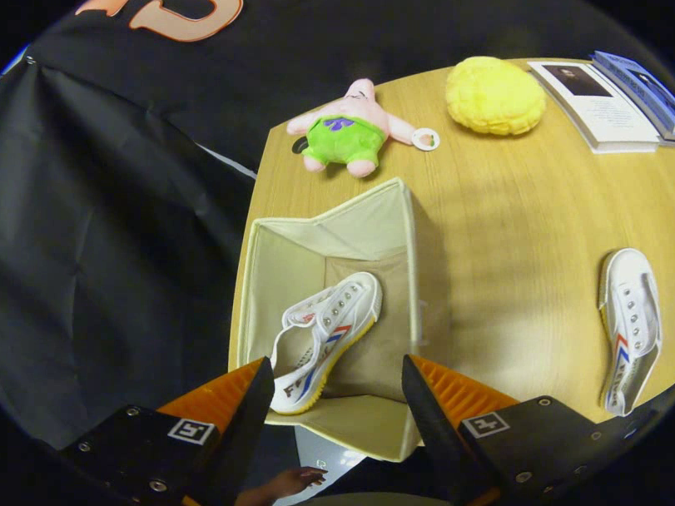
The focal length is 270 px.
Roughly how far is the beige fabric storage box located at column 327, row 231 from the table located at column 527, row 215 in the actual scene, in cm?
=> approximately 27 centimetres
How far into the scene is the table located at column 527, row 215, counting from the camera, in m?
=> approximately 0.30 metres
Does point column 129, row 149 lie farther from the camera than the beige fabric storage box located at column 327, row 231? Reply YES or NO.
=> YES
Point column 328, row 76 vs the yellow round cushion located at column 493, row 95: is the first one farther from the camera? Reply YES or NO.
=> YES
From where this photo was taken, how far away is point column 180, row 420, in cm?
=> approximately 7 centimetres
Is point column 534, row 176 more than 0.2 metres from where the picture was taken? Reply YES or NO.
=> YES
